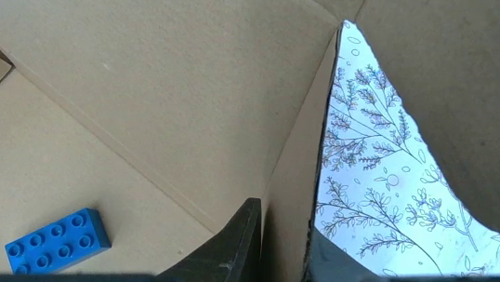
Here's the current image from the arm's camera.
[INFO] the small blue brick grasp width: 32 mm.
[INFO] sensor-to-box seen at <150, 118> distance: 193 mm.
